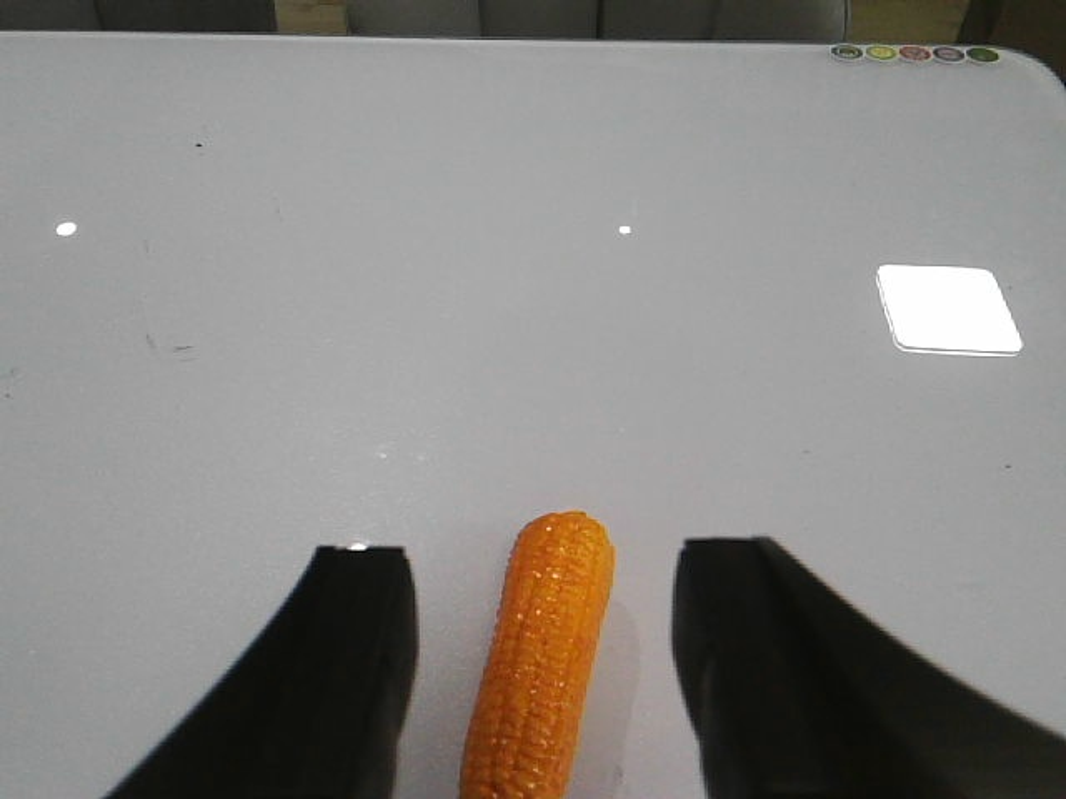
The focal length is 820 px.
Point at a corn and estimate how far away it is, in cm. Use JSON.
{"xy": [523, 731], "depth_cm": 29.1}
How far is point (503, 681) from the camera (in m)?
0.302
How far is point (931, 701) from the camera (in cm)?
8.1
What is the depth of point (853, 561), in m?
0.382
